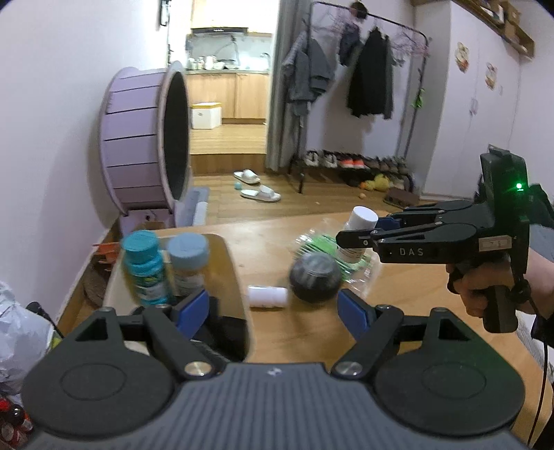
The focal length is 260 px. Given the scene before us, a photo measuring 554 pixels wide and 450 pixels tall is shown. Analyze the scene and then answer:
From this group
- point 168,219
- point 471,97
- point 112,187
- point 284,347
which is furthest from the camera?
point 471,97

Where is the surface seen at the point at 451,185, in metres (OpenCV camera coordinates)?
(1.605, -0.434, 1.913)

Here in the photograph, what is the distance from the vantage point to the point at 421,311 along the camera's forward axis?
31.8cm

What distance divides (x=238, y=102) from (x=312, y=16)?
1.896 meters

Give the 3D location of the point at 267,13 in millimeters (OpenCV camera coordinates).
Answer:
(-98, -2999, 2579)

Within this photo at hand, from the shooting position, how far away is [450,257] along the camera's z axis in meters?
0.161

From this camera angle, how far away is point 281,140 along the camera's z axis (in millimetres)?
1926

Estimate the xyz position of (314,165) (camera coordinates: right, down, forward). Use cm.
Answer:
(29.7, -50.4, 186.6)

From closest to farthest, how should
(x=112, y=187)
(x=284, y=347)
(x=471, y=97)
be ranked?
(x=284, y=347)
(x=112, y=187)
(x=471, y=97)

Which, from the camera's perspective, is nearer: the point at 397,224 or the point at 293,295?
the point at 397,224

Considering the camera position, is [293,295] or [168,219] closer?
[293,295]

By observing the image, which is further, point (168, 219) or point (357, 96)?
point (357, 96)

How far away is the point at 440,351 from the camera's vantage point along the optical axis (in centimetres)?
5.7

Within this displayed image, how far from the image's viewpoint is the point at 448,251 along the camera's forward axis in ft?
0.529

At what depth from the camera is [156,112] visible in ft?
2.786

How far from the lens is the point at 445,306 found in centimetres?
32.3

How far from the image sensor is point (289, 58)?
1.435 metres

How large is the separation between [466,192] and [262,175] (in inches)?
77.73

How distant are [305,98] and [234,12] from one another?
2.475 meters

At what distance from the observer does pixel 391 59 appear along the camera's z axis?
136.4cm

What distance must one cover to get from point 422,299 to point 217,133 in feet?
9.360

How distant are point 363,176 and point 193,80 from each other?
2526 millimetres

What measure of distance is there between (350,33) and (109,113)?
1591 mm
